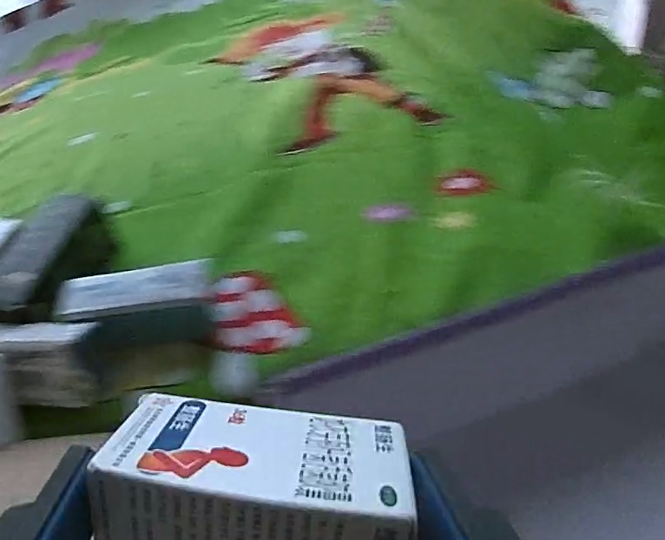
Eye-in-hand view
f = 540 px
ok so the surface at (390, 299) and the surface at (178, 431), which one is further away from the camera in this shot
surface at (390, 299)
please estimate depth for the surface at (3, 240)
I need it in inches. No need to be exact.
10
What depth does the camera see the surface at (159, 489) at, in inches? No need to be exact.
4
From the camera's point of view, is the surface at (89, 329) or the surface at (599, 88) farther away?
surface at (599, 88)
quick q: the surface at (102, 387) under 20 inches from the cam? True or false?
true
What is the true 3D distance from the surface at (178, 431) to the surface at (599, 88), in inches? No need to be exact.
14
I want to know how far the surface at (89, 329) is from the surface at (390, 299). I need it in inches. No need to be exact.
5
